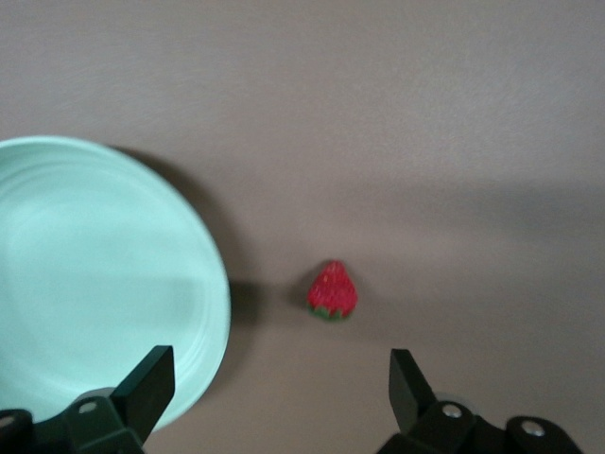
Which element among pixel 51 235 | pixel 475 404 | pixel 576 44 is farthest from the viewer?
pixel 475 404

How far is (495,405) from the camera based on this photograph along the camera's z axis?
0.26m

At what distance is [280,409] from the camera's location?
0.27m

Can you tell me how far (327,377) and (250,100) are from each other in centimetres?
19.2

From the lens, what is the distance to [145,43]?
21.3 centimetres

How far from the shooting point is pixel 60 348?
0.25 meters

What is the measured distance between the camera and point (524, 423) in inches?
3.84

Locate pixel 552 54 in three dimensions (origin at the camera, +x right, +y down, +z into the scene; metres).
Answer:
(0.143, -0.102, 0.211)

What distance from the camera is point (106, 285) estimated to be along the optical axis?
0.24 m

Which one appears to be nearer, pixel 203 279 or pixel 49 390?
pixel 203 279

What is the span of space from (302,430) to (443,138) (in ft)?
0.74

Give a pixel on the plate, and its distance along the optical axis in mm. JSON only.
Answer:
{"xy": [95, 283], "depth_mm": 242}

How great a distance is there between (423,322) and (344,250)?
7.5 cm

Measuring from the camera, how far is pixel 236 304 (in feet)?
0.81

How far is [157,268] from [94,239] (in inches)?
1.75

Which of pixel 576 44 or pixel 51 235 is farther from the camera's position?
pixel 51 235

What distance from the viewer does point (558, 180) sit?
22.6 centimetres

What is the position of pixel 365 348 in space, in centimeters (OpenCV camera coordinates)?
(4.1, 8.1, 25.4)
